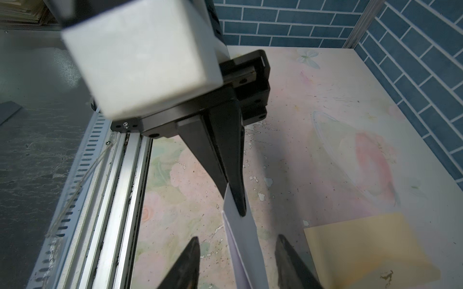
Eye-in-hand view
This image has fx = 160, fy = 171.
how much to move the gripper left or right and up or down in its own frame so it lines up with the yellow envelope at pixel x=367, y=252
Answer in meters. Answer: 0.25 m to the right, 0.20 m down.
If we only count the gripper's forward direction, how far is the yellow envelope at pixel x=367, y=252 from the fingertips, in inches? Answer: 5 in.
